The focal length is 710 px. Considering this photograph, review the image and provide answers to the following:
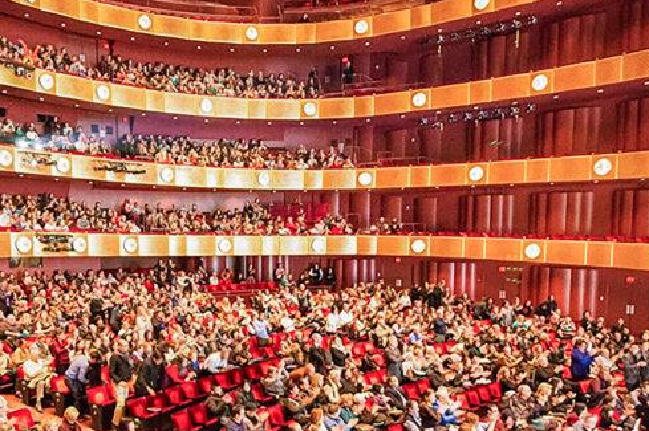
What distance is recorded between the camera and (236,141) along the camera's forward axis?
2633 centimetres

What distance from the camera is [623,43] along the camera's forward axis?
20.1m

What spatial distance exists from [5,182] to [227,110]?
7399 millimetres

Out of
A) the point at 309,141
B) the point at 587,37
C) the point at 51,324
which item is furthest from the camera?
the point at 309,141

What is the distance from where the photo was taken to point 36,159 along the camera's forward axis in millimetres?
19222

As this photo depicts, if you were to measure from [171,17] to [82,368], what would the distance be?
16.0 m

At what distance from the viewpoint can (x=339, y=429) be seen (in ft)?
26.4

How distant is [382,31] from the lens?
2308cm

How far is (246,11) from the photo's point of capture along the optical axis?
26462 millimetres

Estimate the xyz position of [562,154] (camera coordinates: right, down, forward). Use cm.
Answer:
(646, -153, 2128)

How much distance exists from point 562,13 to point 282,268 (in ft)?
38.1

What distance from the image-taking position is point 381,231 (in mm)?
24120

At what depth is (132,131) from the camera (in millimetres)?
24299

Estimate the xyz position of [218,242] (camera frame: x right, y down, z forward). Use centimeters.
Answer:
(-353, 92, 2318)

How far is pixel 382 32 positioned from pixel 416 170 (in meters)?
4.24

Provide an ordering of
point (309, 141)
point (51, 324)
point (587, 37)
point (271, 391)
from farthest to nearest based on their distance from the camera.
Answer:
point (309, 141) > point (587, 37) > point (51, 324) > point (271, 391)

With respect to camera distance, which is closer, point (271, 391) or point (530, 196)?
point (271, 391)

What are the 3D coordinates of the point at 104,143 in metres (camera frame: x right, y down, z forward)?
(-7.05, -2.21, 22.61)

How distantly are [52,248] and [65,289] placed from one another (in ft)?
3.95

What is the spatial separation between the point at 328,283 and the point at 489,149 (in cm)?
716

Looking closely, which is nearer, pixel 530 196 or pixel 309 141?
pixel 530 196

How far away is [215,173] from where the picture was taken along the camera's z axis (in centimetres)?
2367
